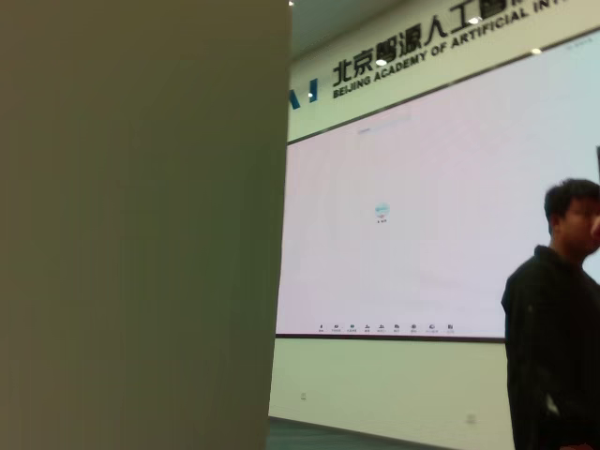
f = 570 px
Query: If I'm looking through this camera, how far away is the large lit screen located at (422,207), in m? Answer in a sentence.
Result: In this image, the depth of the large lit screen located at (422,207) is roughly 4.789 m.
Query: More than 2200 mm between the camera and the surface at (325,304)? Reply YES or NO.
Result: YES
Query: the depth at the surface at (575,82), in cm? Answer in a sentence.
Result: Measured from the camera, the surface at (575,82) is 407.7 cm away.
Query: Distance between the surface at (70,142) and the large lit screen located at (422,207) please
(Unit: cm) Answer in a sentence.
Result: Going straight from the surface at (70,142) to the large lit screen located at (422,207) covers 451.6 cm.
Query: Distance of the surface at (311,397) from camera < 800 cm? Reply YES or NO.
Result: YES
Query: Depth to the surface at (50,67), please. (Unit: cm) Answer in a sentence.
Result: The distance from the camera to the surface at (50,67) is 41.8 cm.
